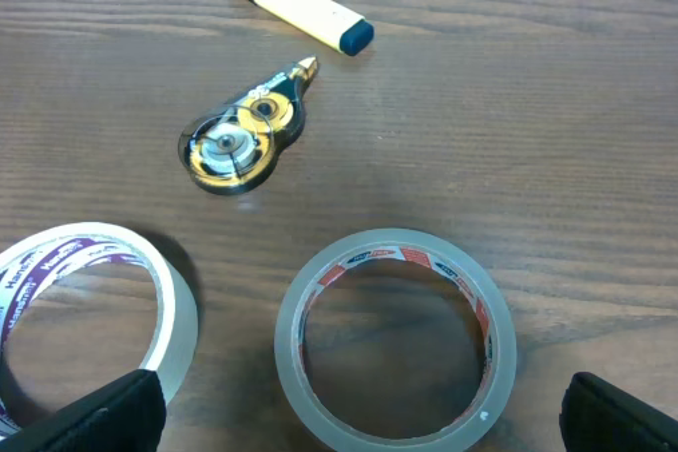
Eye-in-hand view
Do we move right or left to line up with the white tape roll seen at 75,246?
Left

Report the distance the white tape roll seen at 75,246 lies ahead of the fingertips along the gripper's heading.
9.6cm

